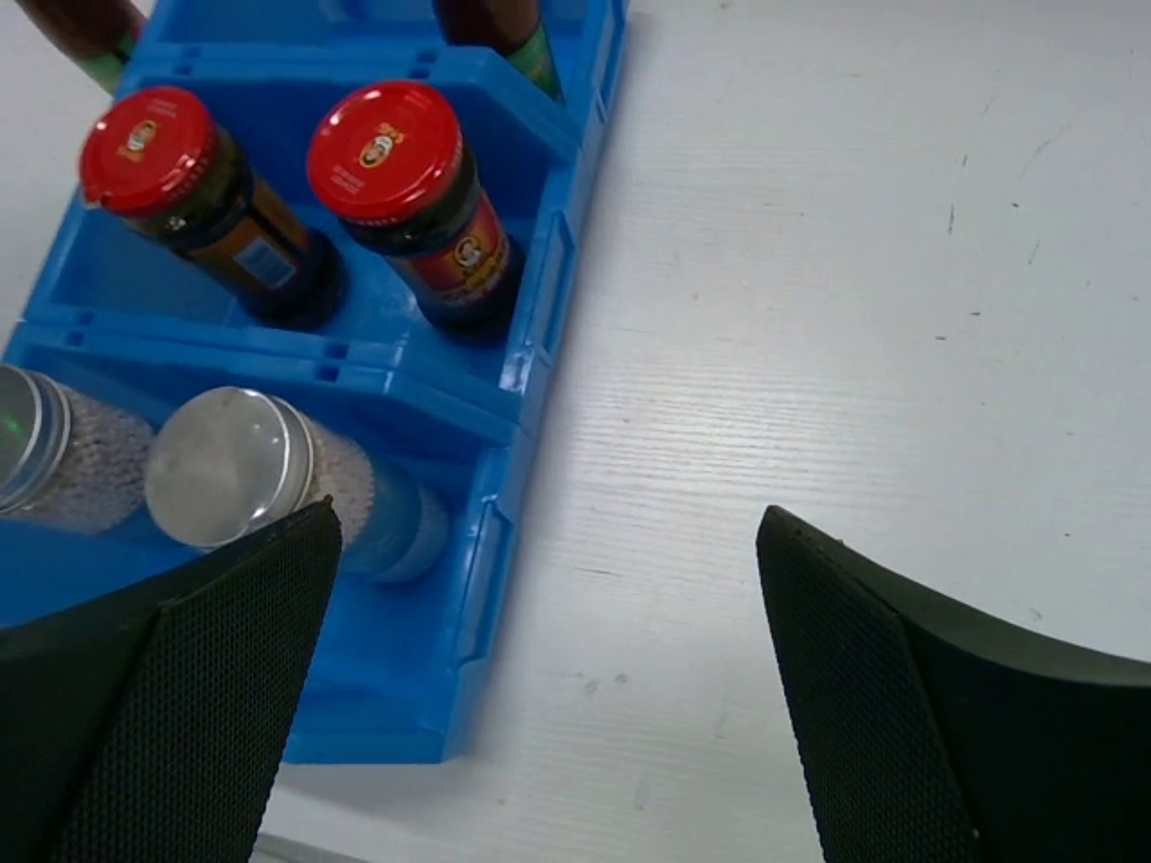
In the real world, the longest dimension of the red-lidded jar at pixel (392, 171) is about 0.129 m.
Width-wise, the red-lidded jar at pixel (392, 171) comes in at 0.056 m.
The image puts the blue bin at pixel (130, 328) at a depth of 0.319 m.
Straight-line distance, the red-lidded jar at pixel (392, 171) to the blue bin at pixel (130, 328): 0.147 m.
